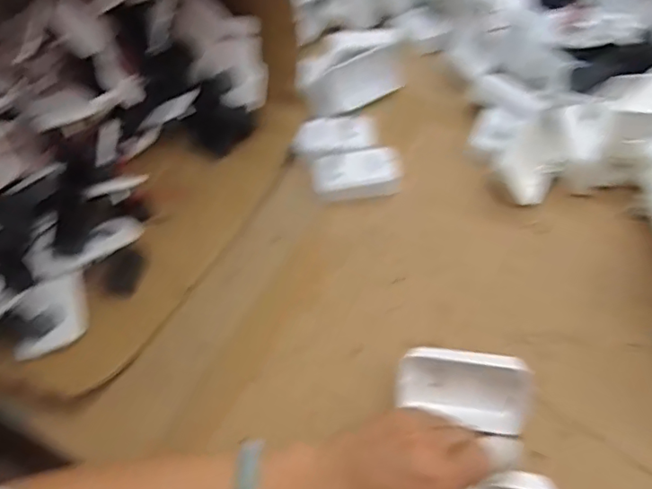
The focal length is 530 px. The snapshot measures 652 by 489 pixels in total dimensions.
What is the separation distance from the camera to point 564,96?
0.621m

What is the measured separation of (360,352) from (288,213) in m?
0.184

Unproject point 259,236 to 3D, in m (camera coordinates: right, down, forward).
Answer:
(-0.071, -0.009, 0.572)

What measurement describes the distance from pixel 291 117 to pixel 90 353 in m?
0.349

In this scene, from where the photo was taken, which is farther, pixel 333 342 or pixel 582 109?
pixel 582 109

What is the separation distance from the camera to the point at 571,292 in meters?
0.492

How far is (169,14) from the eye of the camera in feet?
2.040

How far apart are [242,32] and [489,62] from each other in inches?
12.72

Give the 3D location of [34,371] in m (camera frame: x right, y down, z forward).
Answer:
(-0.254, 0.110, 0.460)

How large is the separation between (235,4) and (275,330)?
1.237ft

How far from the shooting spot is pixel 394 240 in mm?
550

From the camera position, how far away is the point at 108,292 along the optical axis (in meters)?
0.526

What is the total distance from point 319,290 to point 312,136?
0.663ft

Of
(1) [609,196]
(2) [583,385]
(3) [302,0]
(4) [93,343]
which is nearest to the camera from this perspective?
(2) [583,385]

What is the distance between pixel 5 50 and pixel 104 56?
0.090m

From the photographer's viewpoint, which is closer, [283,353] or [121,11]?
[283,353]

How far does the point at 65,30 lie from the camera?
0.545 metres

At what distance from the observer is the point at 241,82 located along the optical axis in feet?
2.095

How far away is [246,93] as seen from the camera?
0.643m

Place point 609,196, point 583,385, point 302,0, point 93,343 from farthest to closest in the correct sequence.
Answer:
point 302,0 > point 609,196 > point 93,343 > point 583,385

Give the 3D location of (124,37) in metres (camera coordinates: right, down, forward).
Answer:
(-0.229, -0.235, 0.604)

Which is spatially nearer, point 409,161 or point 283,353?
point 283,353

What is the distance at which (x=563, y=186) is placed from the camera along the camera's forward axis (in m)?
0.572
